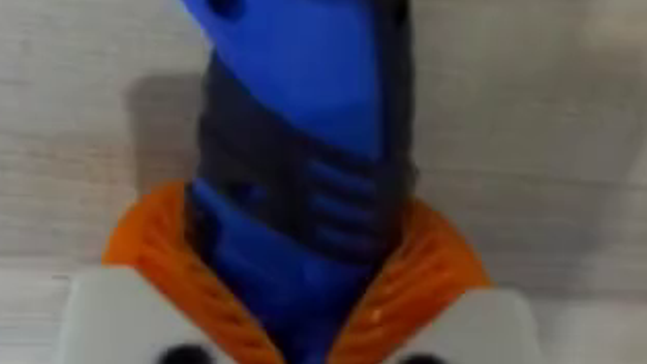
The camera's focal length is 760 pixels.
how far away is the point at x=36, y=102 from the point at x=507, y=75
Measure in cm.

roughly 11.2 centimetres

The point at x=36, y=102 or the point at x=559, y=294: which one is nearer the camera?

the point at x=36, y=102

Could you tell me how far apart the point at x=282, y=71 and the point at x=559, y=294 really are in cm?

roughly 12.4 centimetres

Roughly how far is the point at x=102, y=87 from the point at x=58, y=149 in the actual scene in cm?

roughly 2.1 centimetres

Compute the depth of the point at x=58, y=149 in camera coordinates. Measure in cm.

roughly 18.3 centimetres

